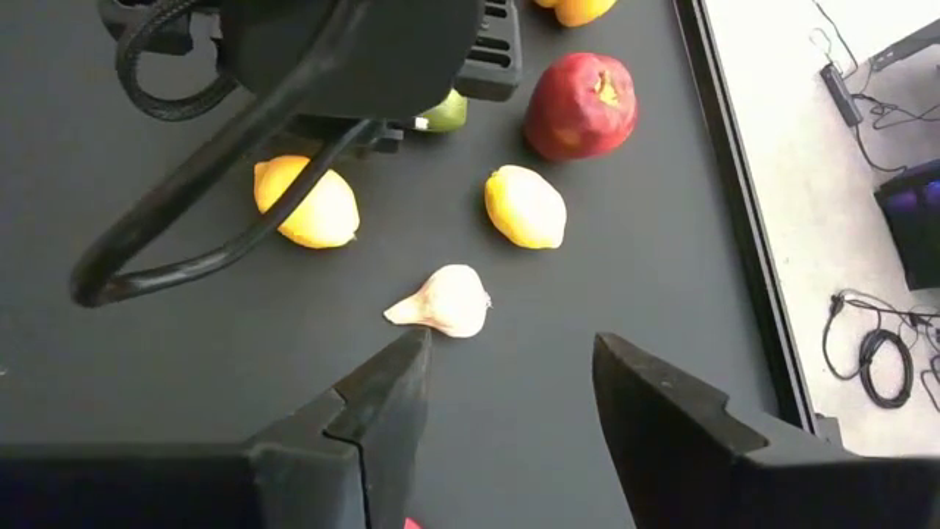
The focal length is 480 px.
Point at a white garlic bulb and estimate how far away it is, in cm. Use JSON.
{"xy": [439, 300], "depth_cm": 30.6}
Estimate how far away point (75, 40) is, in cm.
29.4
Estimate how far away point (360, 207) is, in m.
0.34
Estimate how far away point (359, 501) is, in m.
0.06
